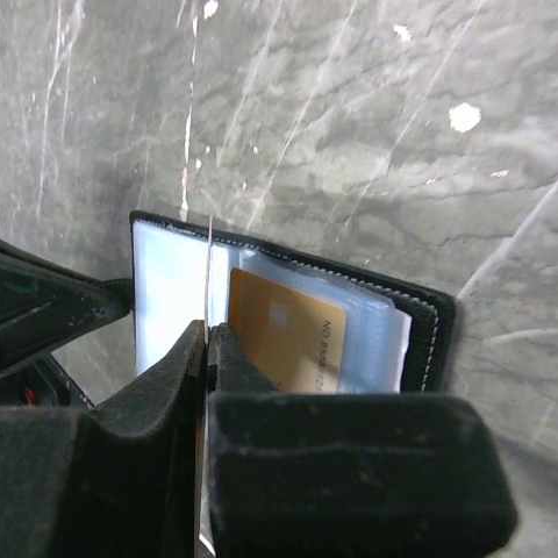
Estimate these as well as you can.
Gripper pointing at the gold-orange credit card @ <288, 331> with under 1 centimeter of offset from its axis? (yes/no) no
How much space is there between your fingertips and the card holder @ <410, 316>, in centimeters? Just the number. 5.8
